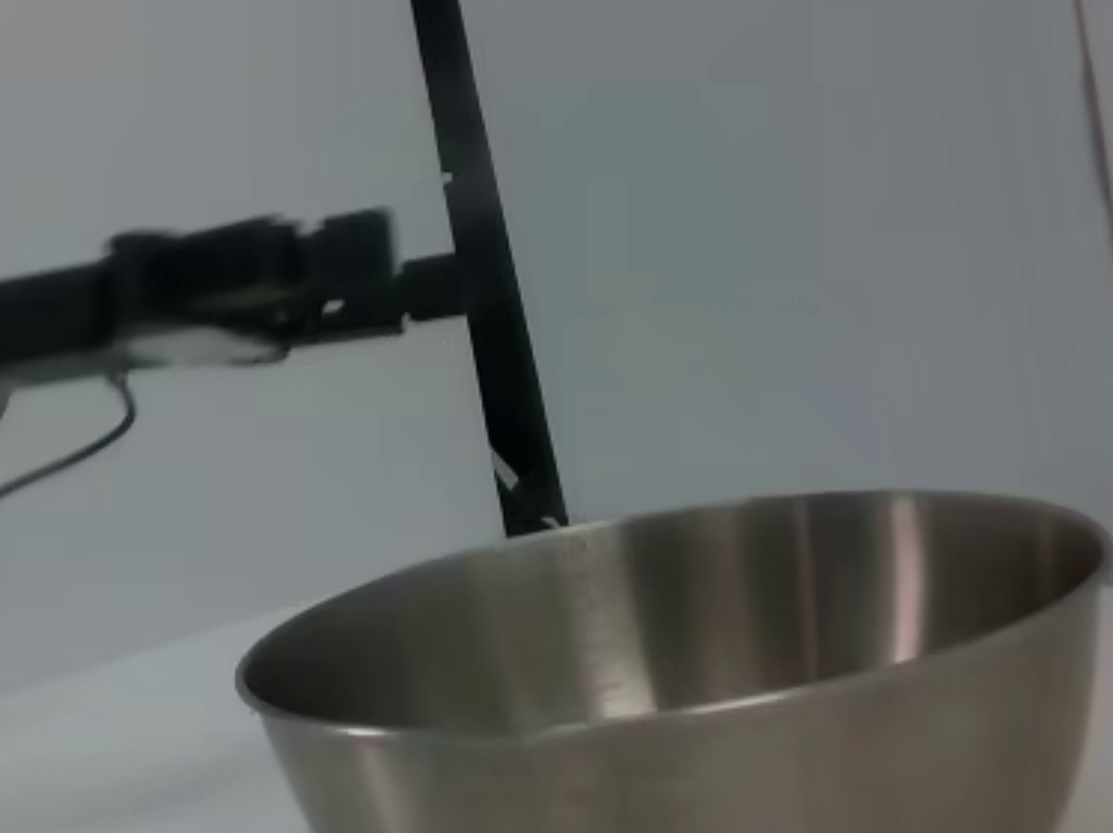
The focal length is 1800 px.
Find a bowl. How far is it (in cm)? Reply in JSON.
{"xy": [721, 766], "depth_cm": 36.4}
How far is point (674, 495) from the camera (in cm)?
98.2
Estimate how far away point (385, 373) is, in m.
1.097
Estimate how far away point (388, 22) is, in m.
1.106
